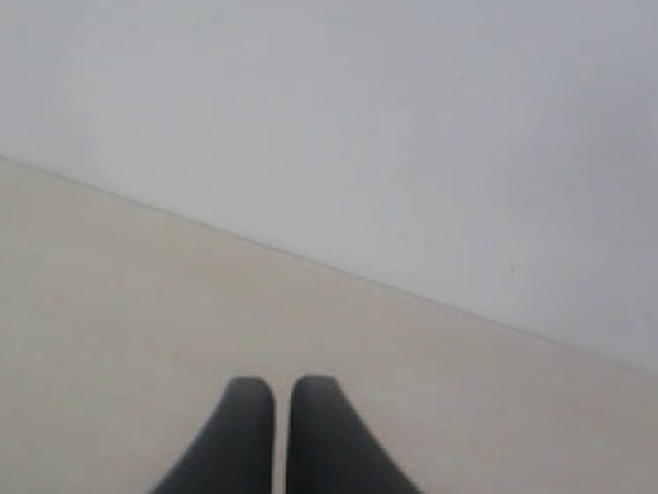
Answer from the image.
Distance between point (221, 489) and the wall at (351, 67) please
0.579 m.
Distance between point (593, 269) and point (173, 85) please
0.356 m.
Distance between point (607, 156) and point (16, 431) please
0.454 m.
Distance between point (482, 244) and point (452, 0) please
0.191 m.
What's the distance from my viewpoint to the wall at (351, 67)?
0.640 m.
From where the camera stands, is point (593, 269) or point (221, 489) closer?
Point (221, 489).
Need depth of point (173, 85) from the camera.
0.658 m.
